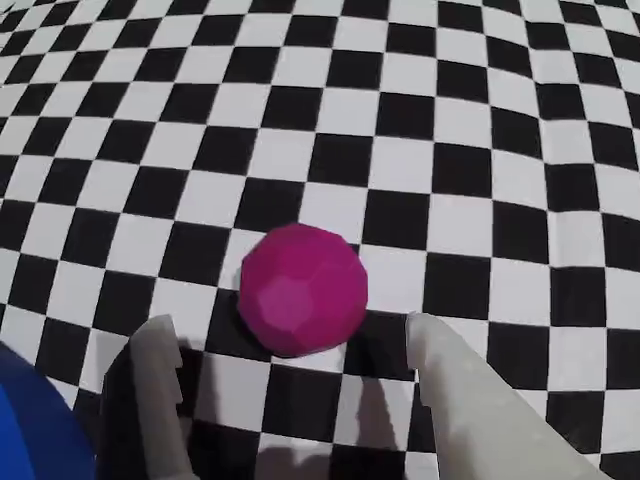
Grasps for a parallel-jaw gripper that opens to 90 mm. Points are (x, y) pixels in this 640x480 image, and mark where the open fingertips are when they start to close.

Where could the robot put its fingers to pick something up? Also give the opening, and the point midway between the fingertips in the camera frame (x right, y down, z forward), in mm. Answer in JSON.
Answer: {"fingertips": [[208, 326], [405, 283]], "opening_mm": 56, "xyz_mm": [-15, 19, 149]}

